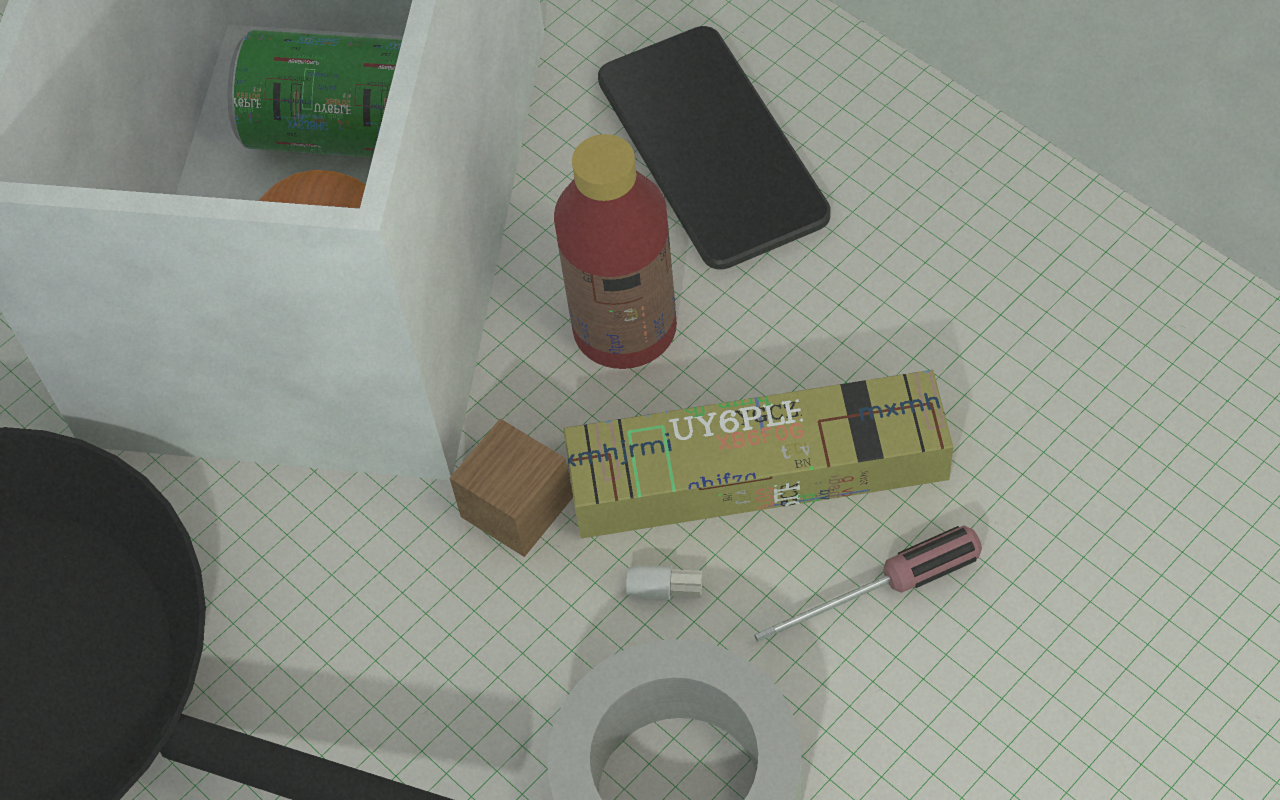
The distance from the cube at (512, 487) to the phone at (713, 147) is 254 mm.
The distance from the plug at (662, 582) to the can at (310, 91) is 338 mm.
The distance from the spot at (151, 130) to the spot at (1069, 704) is 570 mm.
The distance from the spot at (88, 175) to the spot at (126, 520) is 175 mm.
The distance from the spot at (0, 6) to the spot at (267, 299) is 431 mm.
The depth at the phone at (713, 147) is 1176 mm.
From where the picture was taken, the plug at (662, 582) is about 1033 mm away.
